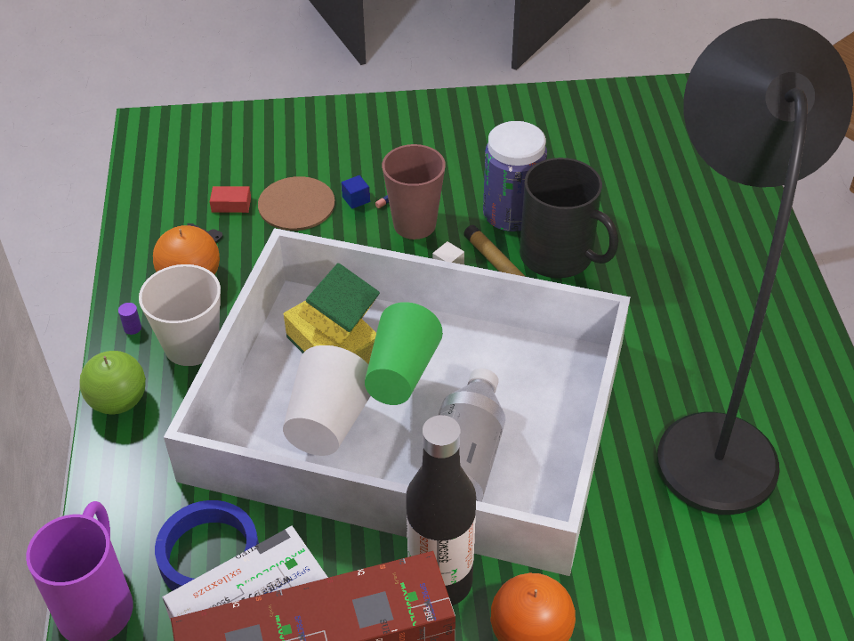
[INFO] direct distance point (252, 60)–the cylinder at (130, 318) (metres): 1.66
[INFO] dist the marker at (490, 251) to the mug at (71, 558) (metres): 0.58
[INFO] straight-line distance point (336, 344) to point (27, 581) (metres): 0.81
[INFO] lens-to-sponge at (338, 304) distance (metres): 1.25
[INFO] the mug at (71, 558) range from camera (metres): 1.08
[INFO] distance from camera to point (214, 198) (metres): 1.45
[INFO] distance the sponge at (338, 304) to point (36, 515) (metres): 0.85
